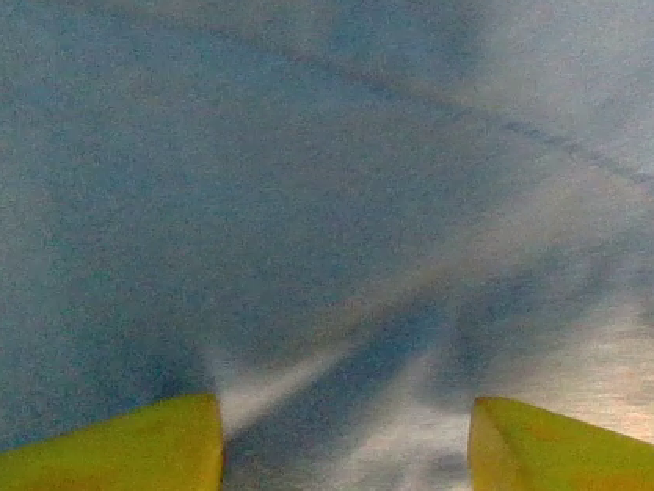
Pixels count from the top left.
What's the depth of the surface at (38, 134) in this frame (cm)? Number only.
8.2

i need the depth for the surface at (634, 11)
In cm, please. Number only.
8.4

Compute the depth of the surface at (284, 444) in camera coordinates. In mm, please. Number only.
108

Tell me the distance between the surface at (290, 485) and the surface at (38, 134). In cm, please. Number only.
7.3

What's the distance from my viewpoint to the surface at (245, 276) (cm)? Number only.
9.4

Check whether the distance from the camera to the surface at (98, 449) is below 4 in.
Yes

